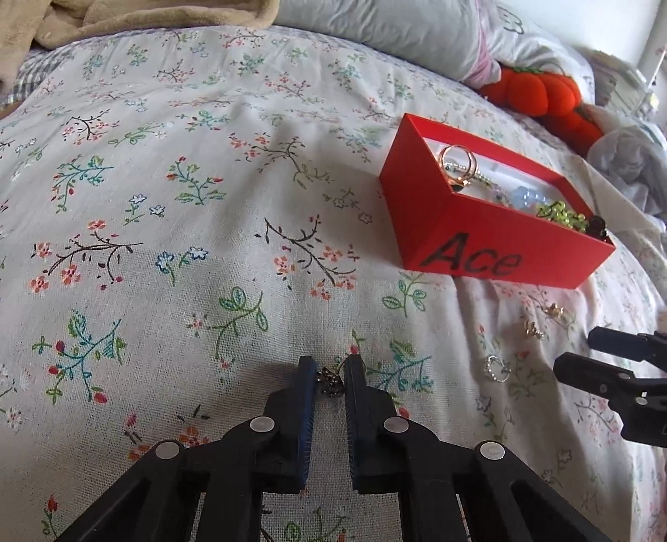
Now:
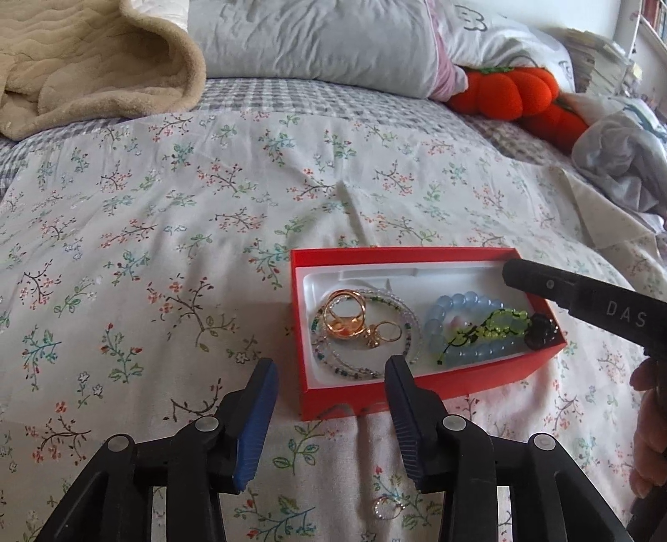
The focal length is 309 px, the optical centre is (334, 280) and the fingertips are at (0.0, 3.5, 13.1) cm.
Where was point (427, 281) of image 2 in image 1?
[504, 177]
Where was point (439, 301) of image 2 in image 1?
[519, 189]
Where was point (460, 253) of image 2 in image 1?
[528, 164]
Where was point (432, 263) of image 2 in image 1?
[507, 166]
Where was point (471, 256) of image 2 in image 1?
[535, 170]
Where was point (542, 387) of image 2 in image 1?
[589, 300]
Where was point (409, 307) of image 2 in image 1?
[497, 185]
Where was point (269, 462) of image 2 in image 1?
[377, 302]
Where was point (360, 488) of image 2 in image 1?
[468, 344]
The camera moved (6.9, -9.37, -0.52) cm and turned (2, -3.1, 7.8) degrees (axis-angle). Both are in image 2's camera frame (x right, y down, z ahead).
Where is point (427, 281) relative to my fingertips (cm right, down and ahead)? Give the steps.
In image 1: (504, 177)
Lens distortion: too large to triangulate
Depth by eye ~ 21.1 cm
Right of the camera ~ 6.6 cm
Down from the camera ~ 0.0 cm
From the fingertips = (right, down, depth) - fingertips = (6.6, 0.0, 21.1) - (0.0, 3.5, 13.1) = (6.6, -3.5, 8.0) cm
Would closing now pinch that exact spot? no
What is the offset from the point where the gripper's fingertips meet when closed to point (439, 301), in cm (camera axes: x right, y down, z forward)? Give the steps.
In image 1: (519, 189)
Lens distortion: too large to triangulate
Depth by eye ~ 19.4 cm
Right of the camera ~ 6.9 cm
Down from the camera ~ 1.4 cm
From the fingertips = (right, down, depth) - fingertips = (6.9, 1.4, 19.4) - (0.0, 3.5, 13.1) = (6.9, -2.1, 6.3) cm
Would closing now pinch that exact spot? no
